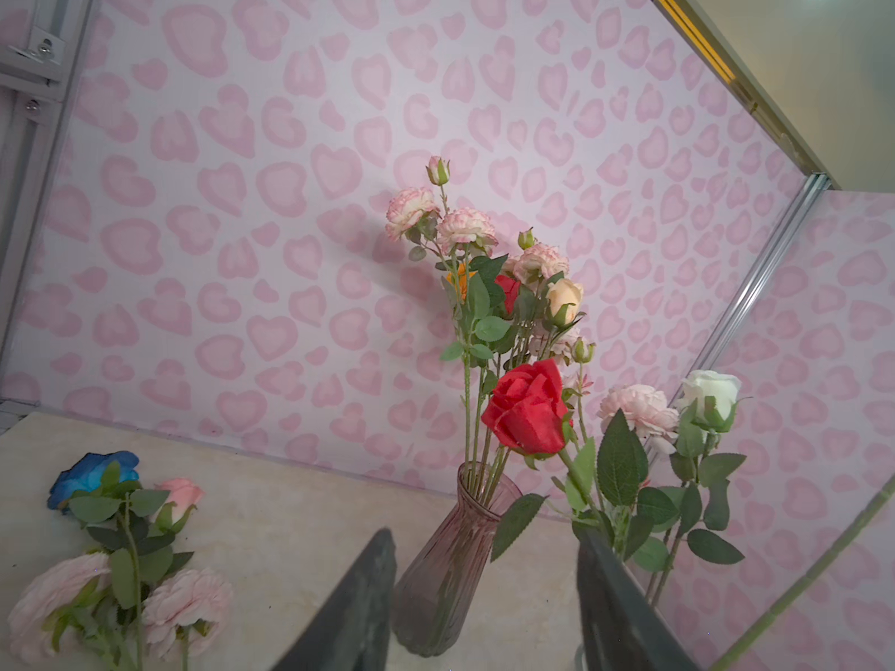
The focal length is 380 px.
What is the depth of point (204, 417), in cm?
61.1
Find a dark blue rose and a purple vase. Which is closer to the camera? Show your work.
Dark blue rose: pixel (81, 478), depth ≈ 41.1 cm
Purple vase: pixel (439, 581), depth ≈ 46.5 cm
Comparison: 41.1 < 46.5
Closer to the camera: dark blue rose
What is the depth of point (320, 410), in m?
0.670
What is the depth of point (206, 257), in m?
0.544
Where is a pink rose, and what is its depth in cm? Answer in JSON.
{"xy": [55, 588], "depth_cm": 31.4}
